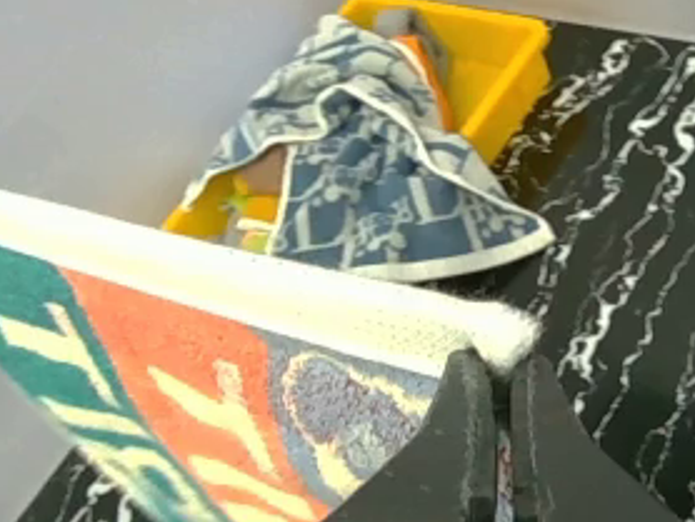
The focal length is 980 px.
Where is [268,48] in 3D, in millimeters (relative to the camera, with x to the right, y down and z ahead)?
(-76, -212, 998)

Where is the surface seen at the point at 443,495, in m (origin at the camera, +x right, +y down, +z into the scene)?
(0.009, 0.021, 0.089)

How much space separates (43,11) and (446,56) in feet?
1.152

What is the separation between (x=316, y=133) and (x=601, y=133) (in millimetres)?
247

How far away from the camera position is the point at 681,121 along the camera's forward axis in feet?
2.579

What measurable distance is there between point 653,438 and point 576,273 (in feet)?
0.518

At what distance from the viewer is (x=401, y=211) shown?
0.782m

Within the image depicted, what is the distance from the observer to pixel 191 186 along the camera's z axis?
2.992 ft

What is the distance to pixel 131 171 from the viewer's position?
3.071ft

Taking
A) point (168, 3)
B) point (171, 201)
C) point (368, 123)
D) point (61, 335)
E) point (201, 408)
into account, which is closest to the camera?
point (201, 408)

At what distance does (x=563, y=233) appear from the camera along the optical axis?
78.2cm

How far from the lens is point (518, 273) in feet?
2.560

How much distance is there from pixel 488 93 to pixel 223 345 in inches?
25.96

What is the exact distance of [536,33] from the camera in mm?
838

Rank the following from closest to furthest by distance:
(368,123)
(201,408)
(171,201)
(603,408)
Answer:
(201,408) → (603,408) → (368,123) → (171,201)

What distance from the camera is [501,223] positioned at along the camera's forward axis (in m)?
0.777

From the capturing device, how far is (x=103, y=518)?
0.852 m

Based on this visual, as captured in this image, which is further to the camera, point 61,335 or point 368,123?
point 368,123

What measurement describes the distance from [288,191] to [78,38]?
21.9cm

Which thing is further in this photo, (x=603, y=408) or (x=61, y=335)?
(x=603, y=408)

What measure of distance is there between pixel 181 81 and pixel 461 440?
34.41 inches

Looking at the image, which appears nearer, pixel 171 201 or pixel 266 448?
pixel 266 448

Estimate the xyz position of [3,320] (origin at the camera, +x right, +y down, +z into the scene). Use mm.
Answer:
(-86, 15, 268)
